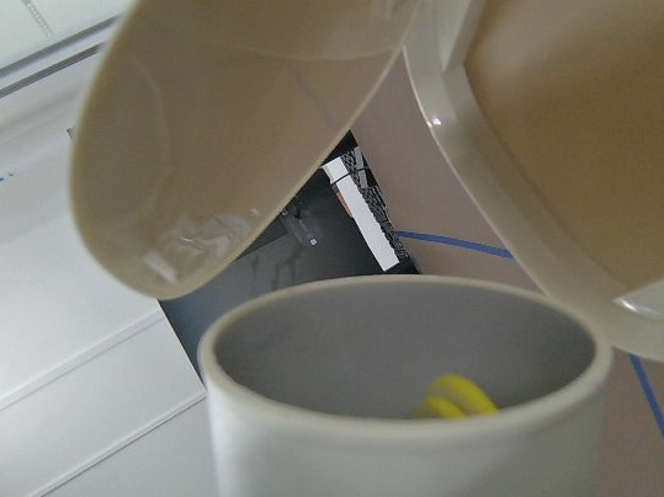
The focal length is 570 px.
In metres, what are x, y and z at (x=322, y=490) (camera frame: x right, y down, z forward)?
(-0.002, 0.037, 0.088)

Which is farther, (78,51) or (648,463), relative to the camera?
(78,51)

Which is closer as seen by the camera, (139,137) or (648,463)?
(139,137)

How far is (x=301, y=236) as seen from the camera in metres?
0.887

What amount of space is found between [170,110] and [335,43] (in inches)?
2.25

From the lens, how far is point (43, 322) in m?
2.510

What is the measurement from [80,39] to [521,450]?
27.78 inches

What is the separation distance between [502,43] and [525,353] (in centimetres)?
10.2

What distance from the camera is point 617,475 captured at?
1.839 feet

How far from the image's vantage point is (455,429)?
0.082 meters

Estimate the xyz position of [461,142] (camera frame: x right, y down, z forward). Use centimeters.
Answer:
(4.4, -3.6, 19.3)

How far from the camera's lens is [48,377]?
2529 millimetres

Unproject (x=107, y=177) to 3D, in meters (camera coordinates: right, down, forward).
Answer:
(-0.036, -0.011, 0.093)

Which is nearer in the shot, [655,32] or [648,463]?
[655,32]

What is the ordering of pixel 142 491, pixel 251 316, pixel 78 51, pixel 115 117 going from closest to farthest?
pixel 115 117 < pixel 251 316 < pixel 78 51 < pixel 142 491

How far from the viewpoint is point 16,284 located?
8.123 ft

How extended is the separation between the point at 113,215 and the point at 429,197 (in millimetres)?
553

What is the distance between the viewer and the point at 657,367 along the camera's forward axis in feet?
1.311

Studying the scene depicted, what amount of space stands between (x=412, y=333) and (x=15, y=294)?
2704 mm

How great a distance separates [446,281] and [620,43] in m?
0.098

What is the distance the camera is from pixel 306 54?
0.130m

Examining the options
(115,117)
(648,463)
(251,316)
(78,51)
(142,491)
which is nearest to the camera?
(115,117)

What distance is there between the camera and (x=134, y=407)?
2621mm
